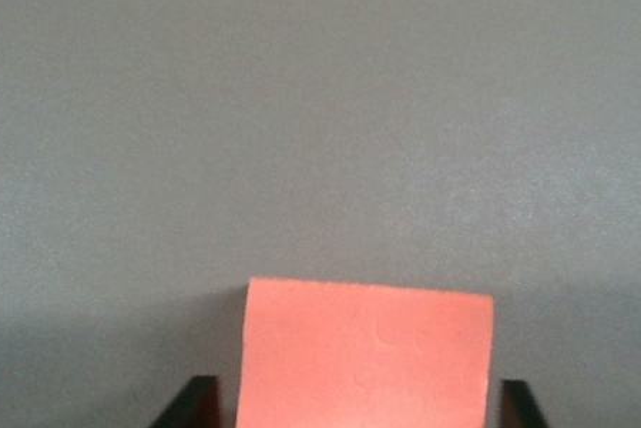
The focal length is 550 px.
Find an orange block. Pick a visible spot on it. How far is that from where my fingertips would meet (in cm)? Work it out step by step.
Where the fingertips would meet: at (360, 417), depth ~ 16.4 cm
Orange block: at (366, 377), depth ~ 12.4 cm
Ahead = object depth - fingertip depth = 12.4 - 16.4 = -4.0 cm
Right of the fingertips ~ 0.4 cm
Down from the fingertips ~ -2.4 cm
Straight-line distance = sqrt(ahead**2 + right**2 + down**2) = sqrt((-4.0)**2 + 0.4**2 + (-2.4)**2) = 4.7 cm
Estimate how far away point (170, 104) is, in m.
0.181
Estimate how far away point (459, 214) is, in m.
0.195
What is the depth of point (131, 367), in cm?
16.9
